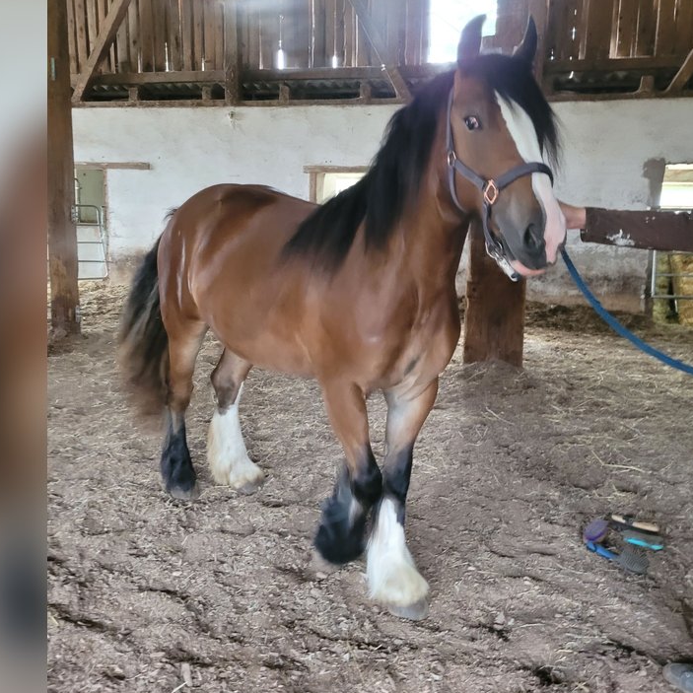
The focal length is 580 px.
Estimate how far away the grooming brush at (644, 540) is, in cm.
200.6
